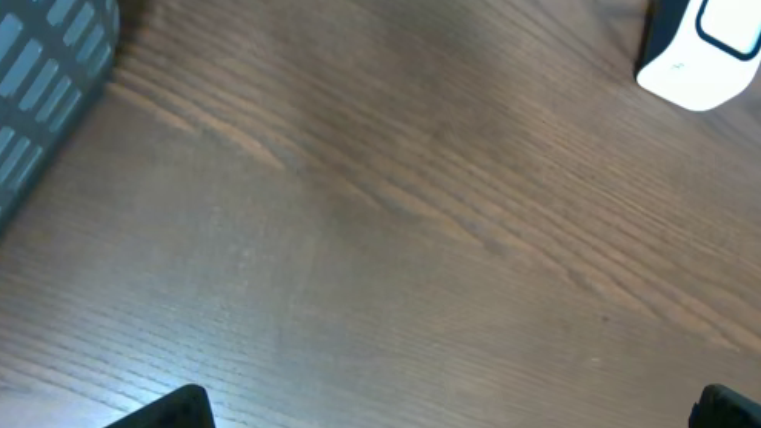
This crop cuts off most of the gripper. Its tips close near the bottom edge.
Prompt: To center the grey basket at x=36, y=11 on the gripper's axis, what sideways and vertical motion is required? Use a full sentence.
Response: To line the gripper up with the grey basket at x=36, y=11 in its own frame, it should move 16.6 centimetres to the left and 6.7 centimetres up.

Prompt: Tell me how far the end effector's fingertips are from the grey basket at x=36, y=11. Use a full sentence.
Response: Measured at the fingertips, my distance to the grey basket is 23.3 centimetres.

